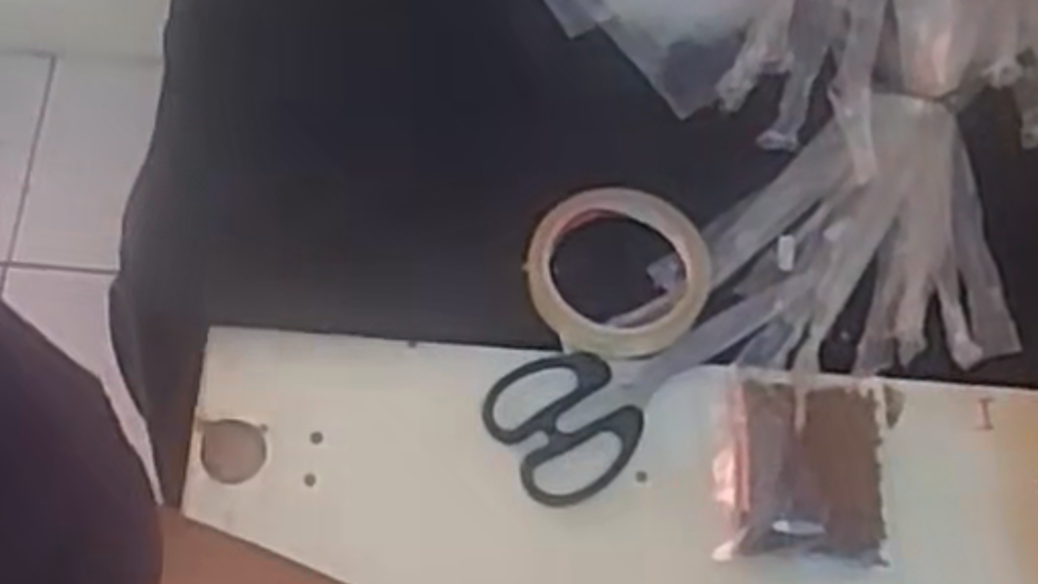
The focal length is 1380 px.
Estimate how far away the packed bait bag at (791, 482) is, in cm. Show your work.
Opposite edges: (791, 381), (791, 555)
True size ≈ 8.8 cm
Size in pixels = 555 - 381 = 174 px
Distance from the camera = focal length × true size / size in pixels = 1380 × 8.8 / 174 = 69.8 cm
